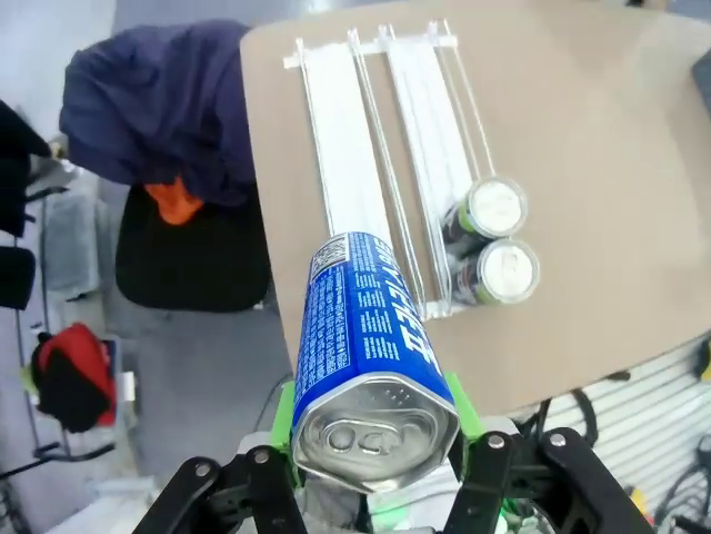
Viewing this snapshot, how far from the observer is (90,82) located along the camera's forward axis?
69.0 centimetres

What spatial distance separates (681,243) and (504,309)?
330 mm

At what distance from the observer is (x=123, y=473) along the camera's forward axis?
4.257 ft

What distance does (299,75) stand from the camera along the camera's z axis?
50.4cm

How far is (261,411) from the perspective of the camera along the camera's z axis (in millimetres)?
1333

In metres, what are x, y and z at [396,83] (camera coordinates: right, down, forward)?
(0.053, -0.254, 0.500)

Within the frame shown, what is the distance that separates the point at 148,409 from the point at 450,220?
141.1 centimetres

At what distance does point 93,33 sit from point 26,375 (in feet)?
5.328

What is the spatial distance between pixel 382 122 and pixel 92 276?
1269 millimetres

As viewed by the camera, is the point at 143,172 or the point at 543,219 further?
the point at 143,172

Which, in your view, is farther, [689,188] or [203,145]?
[203,145]

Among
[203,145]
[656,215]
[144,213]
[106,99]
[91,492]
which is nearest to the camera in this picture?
[656,215]

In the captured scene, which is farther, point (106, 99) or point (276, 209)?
point (106, 99)

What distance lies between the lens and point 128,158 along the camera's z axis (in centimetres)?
85.2

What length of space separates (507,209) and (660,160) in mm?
396

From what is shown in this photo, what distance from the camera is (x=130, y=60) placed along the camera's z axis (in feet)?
2.258

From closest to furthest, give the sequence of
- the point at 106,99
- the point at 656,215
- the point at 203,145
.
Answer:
1. the point at 656,215
2. the point at 106,99
3. the point at 203,145

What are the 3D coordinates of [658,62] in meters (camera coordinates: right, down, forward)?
(0.540, -0.377, 0.505)

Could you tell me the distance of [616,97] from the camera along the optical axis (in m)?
0.499

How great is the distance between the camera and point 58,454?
1159 mm

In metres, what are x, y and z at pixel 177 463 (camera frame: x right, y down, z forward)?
(-0.681, 0.718, 1.312)

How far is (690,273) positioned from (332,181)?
0.557 metres

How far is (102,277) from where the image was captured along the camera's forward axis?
1396 millimetres
